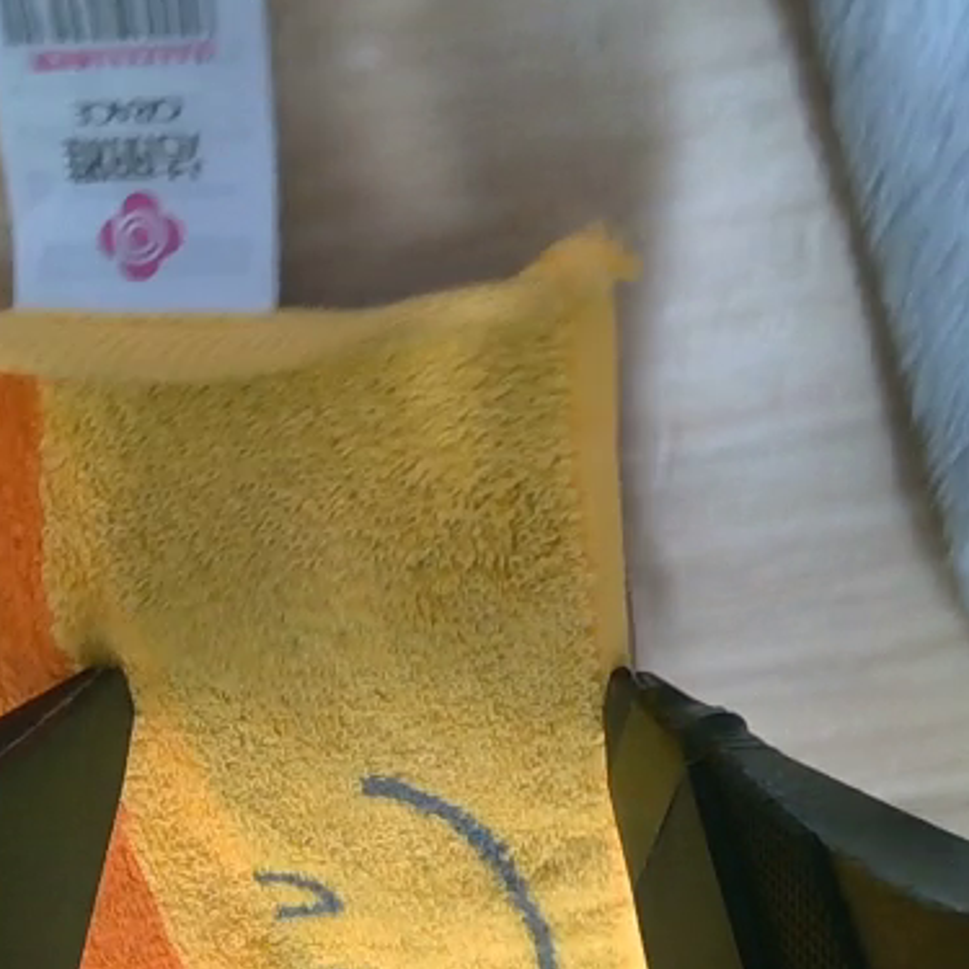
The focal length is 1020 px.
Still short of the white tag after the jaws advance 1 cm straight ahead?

yes

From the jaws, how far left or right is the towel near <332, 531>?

left: 0.3 cm

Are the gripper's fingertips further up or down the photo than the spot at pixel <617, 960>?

up

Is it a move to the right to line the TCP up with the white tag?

no

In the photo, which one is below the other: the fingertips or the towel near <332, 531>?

the fingertips

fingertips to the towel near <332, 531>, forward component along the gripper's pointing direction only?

0.8 cm

